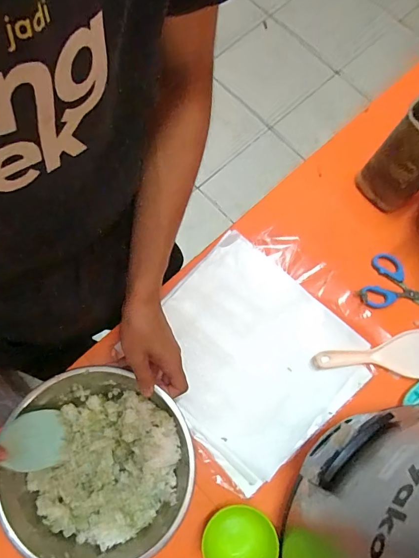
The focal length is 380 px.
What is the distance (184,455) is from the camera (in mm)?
443

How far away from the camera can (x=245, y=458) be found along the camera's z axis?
19.49 inches

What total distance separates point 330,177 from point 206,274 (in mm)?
257

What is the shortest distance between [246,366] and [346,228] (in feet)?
0.891

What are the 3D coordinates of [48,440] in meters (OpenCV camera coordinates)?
(-0.201, 0.203, 0.440)

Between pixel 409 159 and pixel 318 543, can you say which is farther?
pixel 409 159

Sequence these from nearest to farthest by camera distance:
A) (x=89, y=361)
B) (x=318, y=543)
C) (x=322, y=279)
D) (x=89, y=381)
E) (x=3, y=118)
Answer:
(x=3, y=118), (x=318, y=543), (x=89, y=381), (x=89, y=361), (x=322, y=279)

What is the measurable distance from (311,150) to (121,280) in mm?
1291

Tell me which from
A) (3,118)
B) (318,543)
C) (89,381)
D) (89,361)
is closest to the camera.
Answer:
(3,118)

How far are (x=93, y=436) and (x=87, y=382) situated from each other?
78 millimetres

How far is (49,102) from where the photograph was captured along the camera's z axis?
222 millimetres

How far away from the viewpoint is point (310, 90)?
164.5cm

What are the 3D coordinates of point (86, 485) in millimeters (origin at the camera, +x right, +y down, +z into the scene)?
(-160, 270, 454)

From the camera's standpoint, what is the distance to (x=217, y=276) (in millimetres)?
579

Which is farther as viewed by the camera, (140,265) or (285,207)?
(285,207)

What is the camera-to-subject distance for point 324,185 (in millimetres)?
642

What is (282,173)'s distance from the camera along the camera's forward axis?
5.142 ft

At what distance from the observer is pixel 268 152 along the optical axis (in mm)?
1598

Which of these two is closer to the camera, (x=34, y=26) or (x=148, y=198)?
(x=34, y=26)

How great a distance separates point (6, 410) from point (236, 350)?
69.0 centimetres

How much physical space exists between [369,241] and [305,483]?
384mm

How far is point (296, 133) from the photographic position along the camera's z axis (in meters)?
1.603

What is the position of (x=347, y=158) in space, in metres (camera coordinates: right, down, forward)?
(0.217, -0.185, 0.652)
